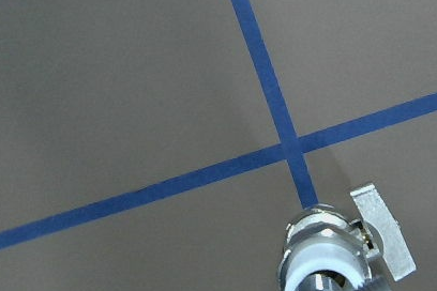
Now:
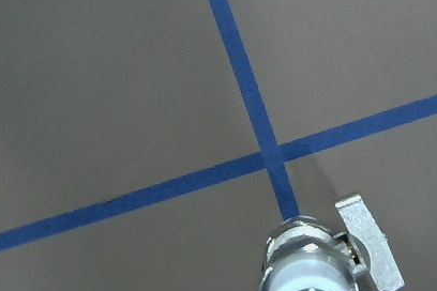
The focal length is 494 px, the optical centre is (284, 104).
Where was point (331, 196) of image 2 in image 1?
[347, 186]
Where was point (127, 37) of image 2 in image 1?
[155, 36]
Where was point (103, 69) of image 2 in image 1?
[132, 66]
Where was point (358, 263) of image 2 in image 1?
[371, 248]
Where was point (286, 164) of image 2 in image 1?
[305, 155]
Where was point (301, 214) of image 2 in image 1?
[319, 202]
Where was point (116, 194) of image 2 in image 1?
[144, 184]
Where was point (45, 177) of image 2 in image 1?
[78, 168]
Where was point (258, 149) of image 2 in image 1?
[278, 141]
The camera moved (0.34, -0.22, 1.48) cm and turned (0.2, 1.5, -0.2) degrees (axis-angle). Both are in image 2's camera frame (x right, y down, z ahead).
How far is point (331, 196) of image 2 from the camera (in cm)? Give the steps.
Match in image 1: (347, 186)
Lens distortion: small
With the camera's turn undone = (347, 186) rotated by (-0.2, -1.5, 0.2) degrees = (334, 188)
Disparity in y = 188 - 196 = -8 px, too small to triangulate
Depth by eye ~ 27.1 cm
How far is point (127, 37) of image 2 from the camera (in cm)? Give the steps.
Match in image 1: (155, 36)
Lens distortion: small
With the camera's turn undone = (155, 36) rotated by (-0.2, -1.5, 0.2) degrees = (141, 37)
Disparity in x = 141 - 127 = 14 px
Pixels from centre = 141 - 284 = -143 px
Depth = (focal length * move right - pixels from centre * move ahead) / disparity = (494 * 0.34 - (-143) * 1.48) / 14 = (167.96 - (-211.64)) / 14 = 379.6 / 14 = 27.1 cm
